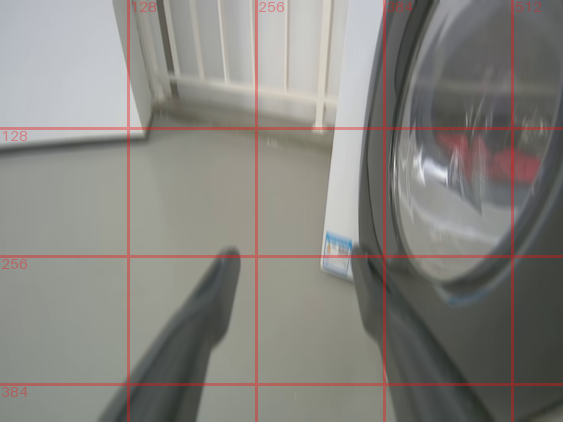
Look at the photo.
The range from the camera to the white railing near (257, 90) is 1.35 m.
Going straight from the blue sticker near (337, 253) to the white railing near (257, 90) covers 0.99 m.
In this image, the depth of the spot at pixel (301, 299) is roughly 0.66 m.
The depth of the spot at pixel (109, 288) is 0.68 m.
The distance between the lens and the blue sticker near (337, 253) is 0.66 m.
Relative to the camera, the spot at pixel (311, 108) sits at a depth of 1.37 m.
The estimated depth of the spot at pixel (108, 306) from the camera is 0.64 m.
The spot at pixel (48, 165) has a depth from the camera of 1.21 m.
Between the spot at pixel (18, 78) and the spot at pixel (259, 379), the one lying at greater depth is the spot at pixel (18, 78).
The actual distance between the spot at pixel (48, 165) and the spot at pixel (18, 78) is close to 0.40 m.
